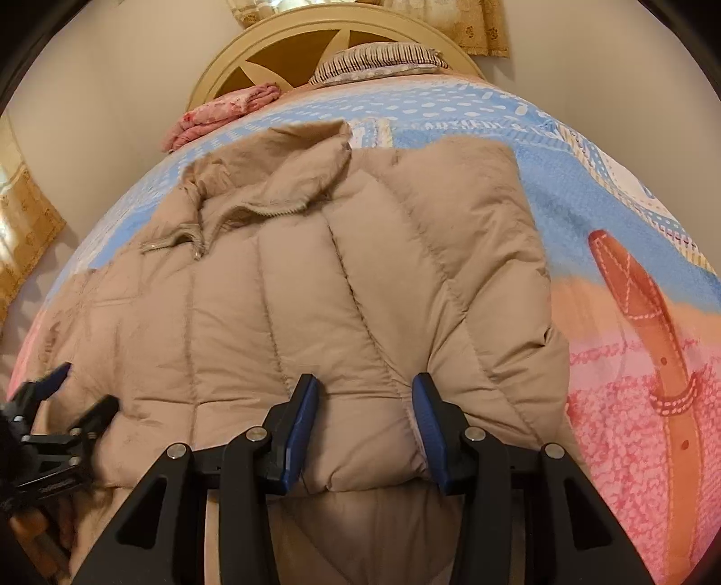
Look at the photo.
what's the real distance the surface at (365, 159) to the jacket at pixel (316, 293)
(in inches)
6.4 inches

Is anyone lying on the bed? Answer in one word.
No

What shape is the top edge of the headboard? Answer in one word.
Arched

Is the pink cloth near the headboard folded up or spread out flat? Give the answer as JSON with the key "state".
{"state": "folded up"}

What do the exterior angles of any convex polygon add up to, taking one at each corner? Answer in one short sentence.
They add up to 360 degrees.

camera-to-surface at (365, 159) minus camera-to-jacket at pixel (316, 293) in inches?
3.7 inches

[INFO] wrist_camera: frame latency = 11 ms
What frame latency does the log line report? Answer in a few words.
11 ms

